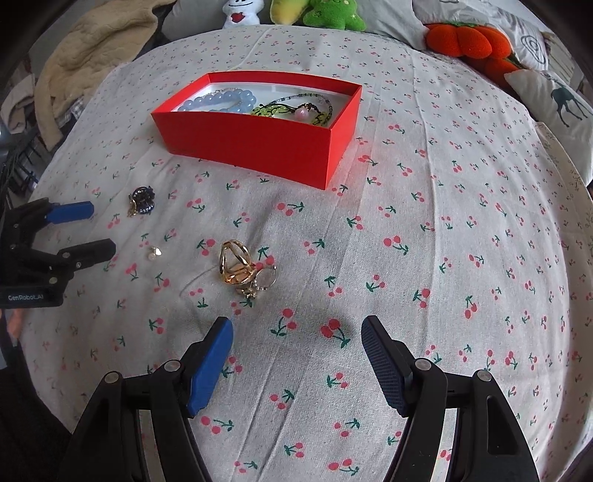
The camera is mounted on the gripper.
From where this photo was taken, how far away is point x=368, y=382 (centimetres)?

around 11.3 centimetres

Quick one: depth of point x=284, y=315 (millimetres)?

around 130 millimetres

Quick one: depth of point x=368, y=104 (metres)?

around 0.215 metres

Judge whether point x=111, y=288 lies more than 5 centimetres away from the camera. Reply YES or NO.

YES

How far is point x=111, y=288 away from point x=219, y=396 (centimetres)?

around 12.0 centimetres

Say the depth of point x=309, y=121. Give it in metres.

around 0.157 metres

